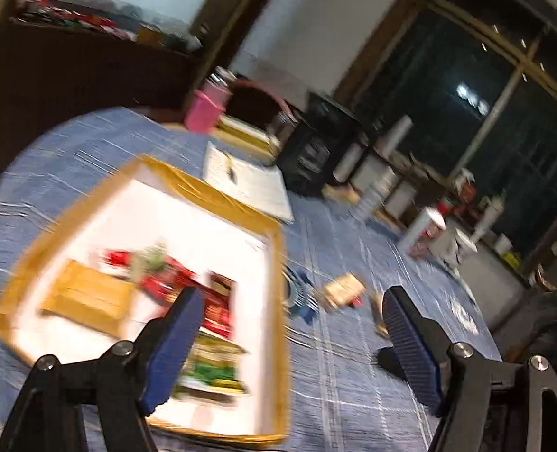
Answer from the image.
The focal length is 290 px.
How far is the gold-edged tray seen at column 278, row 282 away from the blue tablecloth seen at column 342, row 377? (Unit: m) 0.136
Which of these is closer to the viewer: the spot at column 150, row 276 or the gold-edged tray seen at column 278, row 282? spot at column 150, row 276
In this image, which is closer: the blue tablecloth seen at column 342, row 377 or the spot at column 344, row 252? blue tablecloth seen at column 342, row 377
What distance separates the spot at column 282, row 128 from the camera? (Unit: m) 0.753
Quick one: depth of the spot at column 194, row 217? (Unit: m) 0.394
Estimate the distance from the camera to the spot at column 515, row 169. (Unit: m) 1.381
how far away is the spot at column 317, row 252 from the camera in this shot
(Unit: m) 0.511
